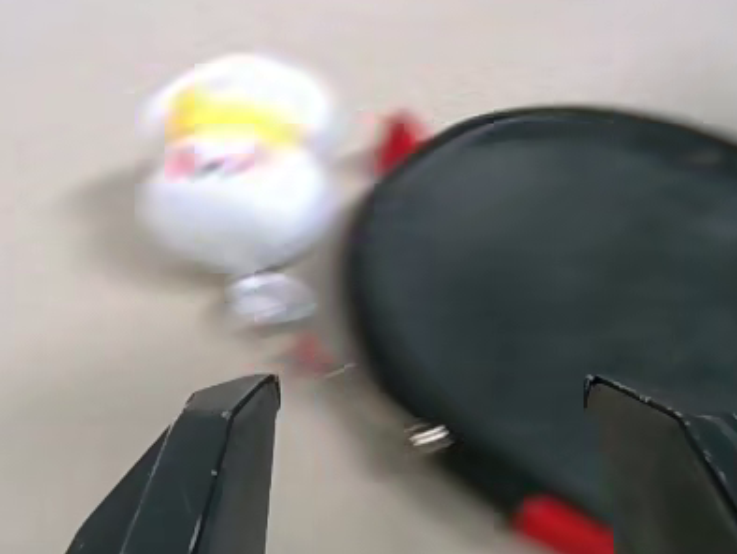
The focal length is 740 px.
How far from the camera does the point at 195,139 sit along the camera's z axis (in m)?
0.214

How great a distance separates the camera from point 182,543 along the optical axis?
6.3 cm

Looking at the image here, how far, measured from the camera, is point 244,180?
0.688 ft

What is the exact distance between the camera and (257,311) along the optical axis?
211mm

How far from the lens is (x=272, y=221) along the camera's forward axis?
0.213 m

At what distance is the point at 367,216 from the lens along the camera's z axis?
0.233 m

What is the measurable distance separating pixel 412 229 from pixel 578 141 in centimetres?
8.4

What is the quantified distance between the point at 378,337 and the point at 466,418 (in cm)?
3.5

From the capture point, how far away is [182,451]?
7.3 centimetres

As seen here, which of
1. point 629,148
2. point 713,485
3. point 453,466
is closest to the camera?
point 713,485

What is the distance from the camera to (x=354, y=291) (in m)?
0.214

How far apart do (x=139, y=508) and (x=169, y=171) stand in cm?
15.9

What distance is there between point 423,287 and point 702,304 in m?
0.088

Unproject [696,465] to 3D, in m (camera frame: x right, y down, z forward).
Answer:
(0.033, 0.019, 0.073)

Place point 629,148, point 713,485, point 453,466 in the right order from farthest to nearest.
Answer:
point 629,148, point 453,466, point 713,485

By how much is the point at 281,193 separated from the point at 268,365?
0.163 ft

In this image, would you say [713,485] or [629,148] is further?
[629,148]

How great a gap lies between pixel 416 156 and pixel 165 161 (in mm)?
84

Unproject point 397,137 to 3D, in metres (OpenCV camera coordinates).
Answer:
(0.010, -0.049, 0.267)

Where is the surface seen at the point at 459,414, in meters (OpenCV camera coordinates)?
(0.022, 0.034, 0.179)

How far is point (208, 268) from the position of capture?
22.3 cm

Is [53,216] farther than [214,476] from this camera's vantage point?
Yes
